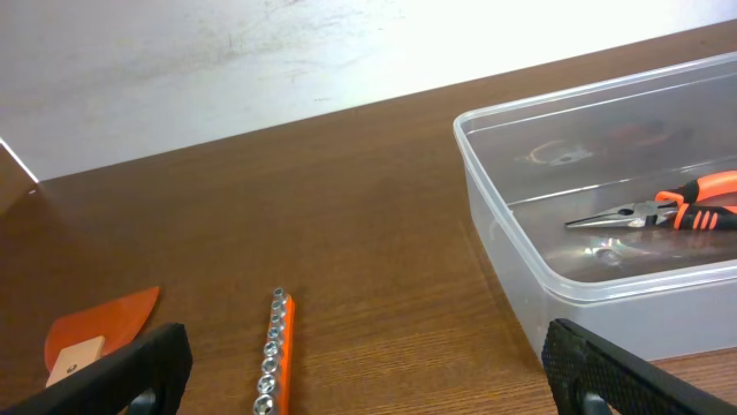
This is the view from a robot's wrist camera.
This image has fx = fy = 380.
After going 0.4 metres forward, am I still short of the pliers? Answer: no
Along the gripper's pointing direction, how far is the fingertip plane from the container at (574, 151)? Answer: 0.237 metres
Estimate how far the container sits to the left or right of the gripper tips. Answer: 0.175 metres right
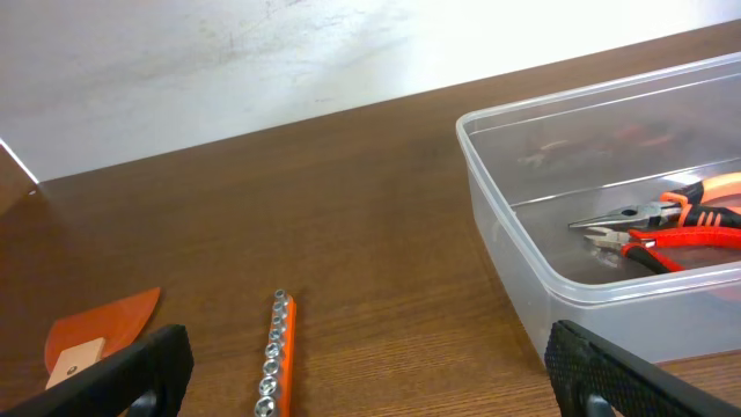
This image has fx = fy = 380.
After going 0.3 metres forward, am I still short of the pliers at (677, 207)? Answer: no
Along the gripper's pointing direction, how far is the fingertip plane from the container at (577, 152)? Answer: 0.237 metres
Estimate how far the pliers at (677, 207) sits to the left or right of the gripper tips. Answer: 0.240 metres right
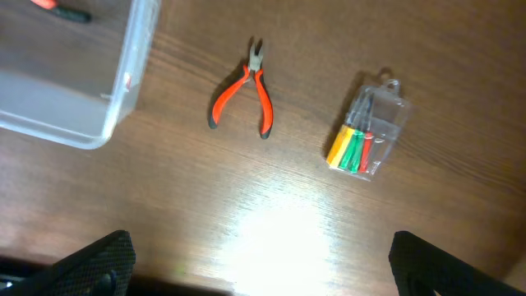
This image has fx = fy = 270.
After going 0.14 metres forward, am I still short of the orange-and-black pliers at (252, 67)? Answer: yes
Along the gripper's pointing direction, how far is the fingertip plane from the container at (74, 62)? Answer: 0.226 metres
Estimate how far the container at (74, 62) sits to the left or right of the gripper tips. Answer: 0.204 metres left
